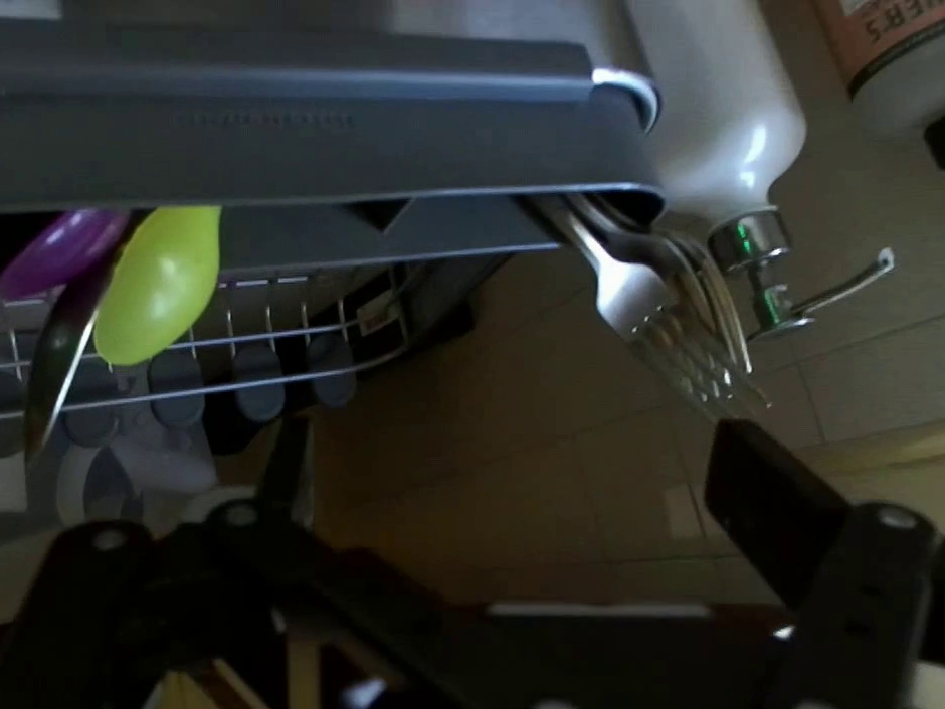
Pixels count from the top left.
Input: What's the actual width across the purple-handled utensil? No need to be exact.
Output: Approximately 15 mm.
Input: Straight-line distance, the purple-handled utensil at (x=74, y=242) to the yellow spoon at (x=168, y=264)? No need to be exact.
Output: Approximately 26 mm.
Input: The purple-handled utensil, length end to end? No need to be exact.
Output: Approximately 35 mm.
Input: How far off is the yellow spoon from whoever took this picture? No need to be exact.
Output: Approximately 205 mm.
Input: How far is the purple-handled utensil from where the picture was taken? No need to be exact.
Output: Approximately 187 mm.
